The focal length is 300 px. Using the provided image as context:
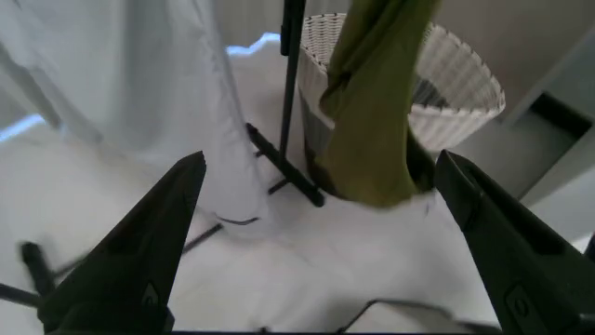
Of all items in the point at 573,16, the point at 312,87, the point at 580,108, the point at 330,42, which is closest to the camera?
the point at 312,87

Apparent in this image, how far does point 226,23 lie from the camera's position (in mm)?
1223

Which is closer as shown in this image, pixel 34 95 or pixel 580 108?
pixel 34 95

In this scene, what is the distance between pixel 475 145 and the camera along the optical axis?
3.926 ft

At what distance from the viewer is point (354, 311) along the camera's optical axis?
79.8 cm

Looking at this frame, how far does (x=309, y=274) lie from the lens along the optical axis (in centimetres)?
84.4

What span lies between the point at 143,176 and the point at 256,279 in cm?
48.9

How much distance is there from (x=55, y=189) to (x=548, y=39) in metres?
1.715

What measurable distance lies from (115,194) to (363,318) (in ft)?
2.596

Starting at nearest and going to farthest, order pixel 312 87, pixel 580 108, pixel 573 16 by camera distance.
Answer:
pixel 312 87
pixel 573 16
pixel 580 108

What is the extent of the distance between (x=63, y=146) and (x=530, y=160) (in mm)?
1711

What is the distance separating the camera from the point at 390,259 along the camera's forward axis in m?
0.890

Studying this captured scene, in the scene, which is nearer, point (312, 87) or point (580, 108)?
point (312, 87)

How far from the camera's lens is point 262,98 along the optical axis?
1222 mm

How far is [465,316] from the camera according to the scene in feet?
2.667

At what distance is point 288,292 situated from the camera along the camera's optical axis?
812 millimetres

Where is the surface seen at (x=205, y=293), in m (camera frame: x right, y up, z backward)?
(-0.233, -0.326, -0.791)

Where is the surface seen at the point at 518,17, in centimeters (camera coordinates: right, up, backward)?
(81.5, 55.4, -109.3)

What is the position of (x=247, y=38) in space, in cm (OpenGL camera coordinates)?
(-21.0, 58.3, -135.0)

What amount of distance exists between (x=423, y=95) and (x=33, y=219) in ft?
3.852

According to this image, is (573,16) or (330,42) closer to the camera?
(330,42)

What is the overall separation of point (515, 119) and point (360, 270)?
0.976 meters

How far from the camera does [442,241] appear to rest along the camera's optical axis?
93.8 centimetres
